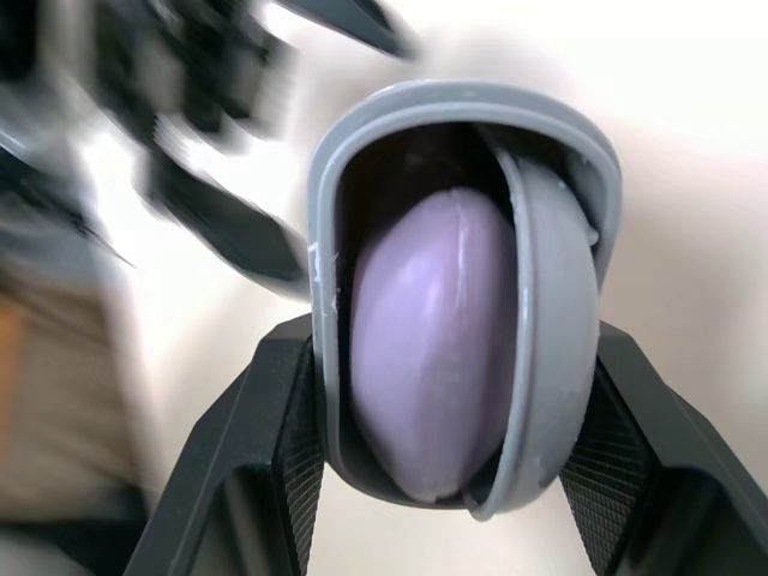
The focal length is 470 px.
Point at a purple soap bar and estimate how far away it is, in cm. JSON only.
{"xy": [436, 279], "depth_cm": 5.6}
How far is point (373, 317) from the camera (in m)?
0.06
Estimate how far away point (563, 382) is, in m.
0.06
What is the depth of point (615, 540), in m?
0.06
